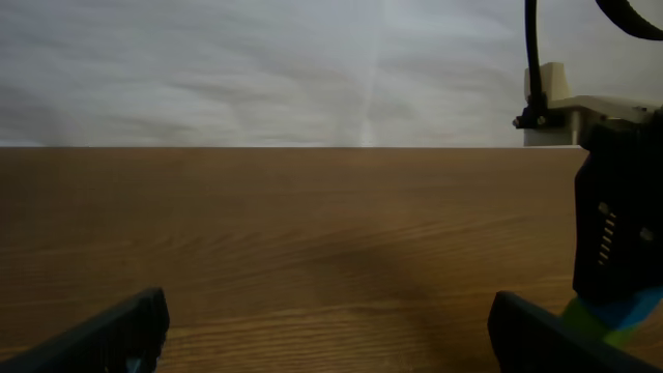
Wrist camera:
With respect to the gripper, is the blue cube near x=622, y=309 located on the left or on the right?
right
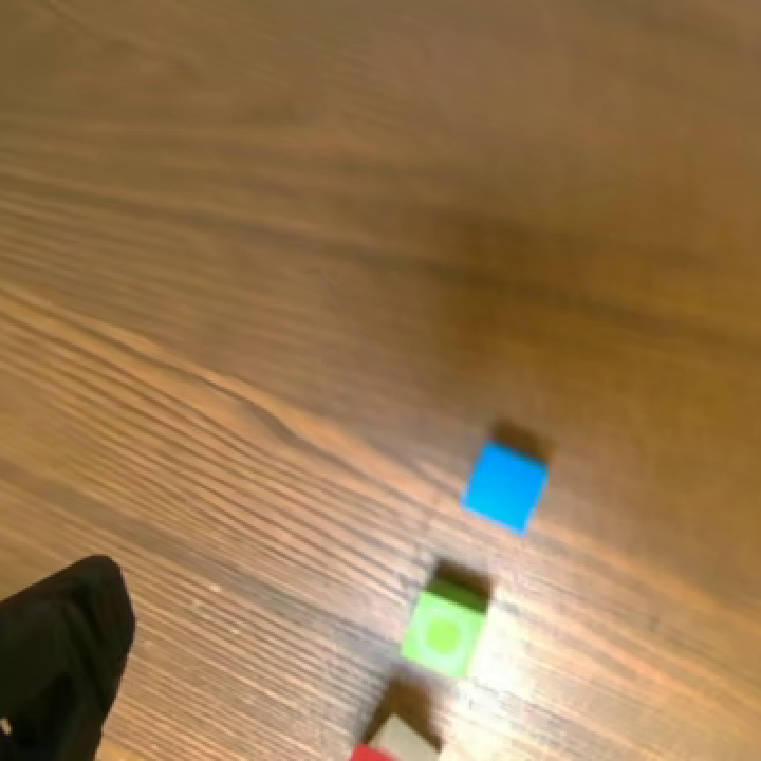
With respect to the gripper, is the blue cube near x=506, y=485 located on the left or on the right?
right
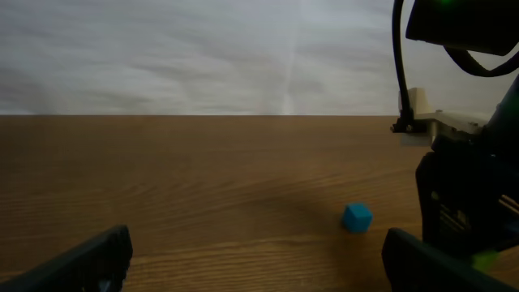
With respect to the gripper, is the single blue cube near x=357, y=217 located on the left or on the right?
right
